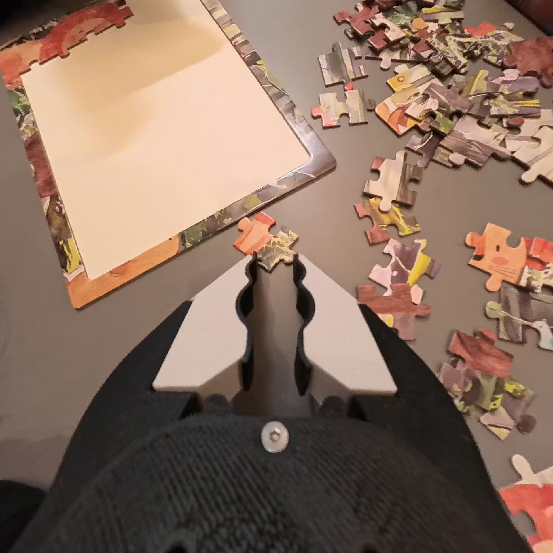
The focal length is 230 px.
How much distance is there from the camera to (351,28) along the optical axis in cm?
19.2

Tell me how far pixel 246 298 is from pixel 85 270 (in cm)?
14.6

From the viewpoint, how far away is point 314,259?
15.7cm

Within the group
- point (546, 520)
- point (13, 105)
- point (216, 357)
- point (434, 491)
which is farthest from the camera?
point (13, 105)

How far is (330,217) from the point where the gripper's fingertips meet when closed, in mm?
48

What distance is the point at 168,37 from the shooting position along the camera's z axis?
0.712 ft

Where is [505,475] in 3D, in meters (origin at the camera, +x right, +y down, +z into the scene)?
(0.118, 0.102, 0.120)

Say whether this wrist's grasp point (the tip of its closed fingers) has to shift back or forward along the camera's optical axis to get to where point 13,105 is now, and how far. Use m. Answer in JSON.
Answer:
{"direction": "forward", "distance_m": 0.065}

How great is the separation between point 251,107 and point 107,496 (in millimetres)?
231

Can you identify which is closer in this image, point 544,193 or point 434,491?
point 434,491

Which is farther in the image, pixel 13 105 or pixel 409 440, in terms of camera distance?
pixel 13 105

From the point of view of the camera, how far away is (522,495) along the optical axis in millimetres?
116

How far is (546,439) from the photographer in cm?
12.1

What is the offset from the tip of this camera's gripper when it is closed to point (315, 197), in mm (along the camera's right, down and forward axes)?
(28, -42, 14)

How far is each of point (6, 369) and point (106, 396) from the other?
0.582 feet

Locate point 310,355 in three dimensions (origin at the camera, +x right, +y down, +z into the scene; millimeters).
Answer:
(11, 25, 72)

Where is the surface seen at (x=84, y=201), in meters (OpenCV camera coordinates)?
(-0.154, -0.060, 0.185)

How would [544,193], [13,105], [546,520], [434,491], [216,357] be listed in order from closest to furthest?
[434,491] < [216,357] < [546,520] < [544,193] < [13,105]

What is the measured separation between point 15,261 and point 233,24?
10.80 inches

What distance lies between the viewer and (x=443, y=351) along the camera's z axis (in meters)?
0.136

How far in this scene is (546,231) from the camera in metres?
0.144

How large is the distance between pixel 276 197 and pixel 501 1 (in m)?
0.244

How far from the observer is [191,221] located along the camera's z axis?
17.2 cm

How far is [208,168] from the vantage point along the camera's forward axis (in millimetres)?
181

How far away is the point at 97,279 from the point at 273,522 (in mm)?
187

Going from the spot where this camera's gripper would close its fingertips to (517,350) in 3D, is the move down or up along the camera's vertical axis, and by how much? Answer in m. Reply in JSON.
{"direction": "down", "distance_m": 0.056}
